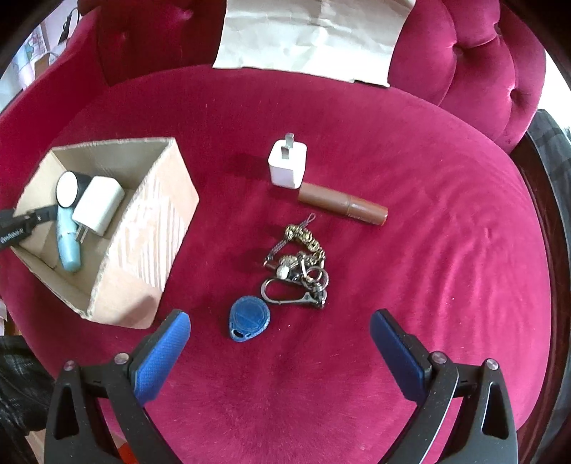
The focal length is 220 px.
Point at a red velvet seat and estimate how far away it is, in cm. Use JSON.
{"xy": [428, 285], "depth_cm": 15.2}
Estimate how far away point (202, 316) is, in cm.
14.2
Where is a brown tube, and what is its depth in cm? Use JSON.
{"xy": [342, 203], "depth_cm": 16.2}
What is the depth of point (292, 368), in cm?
13.1
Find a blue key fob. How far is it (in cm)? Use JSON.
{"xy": [248, 318], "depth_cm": 13.8}
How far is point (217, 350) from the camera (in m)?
0.134
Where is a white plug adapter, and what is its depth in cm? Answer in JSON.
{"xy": [288, 166], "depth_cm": 15.8}
